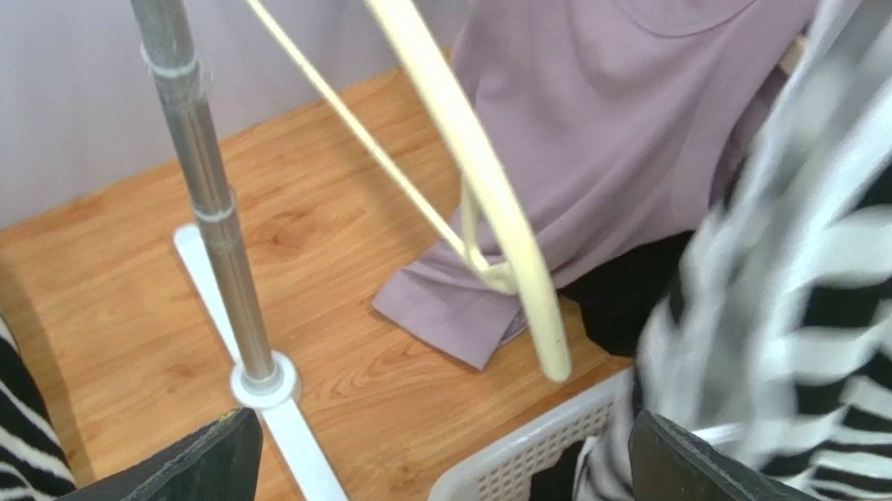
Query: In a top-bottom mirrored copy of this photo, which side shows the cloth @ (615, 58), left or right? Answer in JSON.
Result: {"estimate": "right"}
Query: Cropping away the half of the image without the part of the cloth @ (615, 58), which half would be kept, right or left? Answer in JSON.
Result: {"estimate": "right"}
